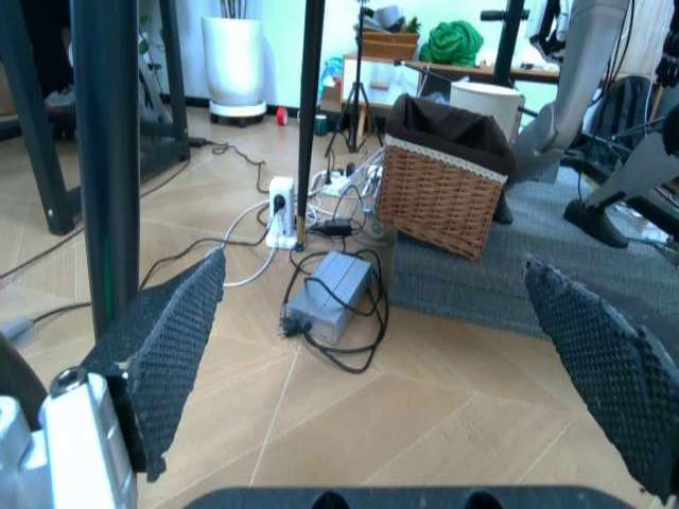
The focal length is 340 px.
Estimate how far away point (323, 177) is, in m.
1.615
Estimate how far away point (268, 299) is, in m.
0.919
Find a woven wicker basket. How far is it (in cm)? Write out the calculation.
Location: (439, 196)
Edge pixels: (382, 182), (491, 217)
Size in pixels = sqrt((491 - 382)**2 + (217 - 182)**2) = 114 px
Physical size ~ 27.9 cm
Distance from the camera = focal length * physical size / size in pixels = 340 * 27.9 / 114 = 83.2 cm
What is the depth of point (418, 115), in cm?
117.1
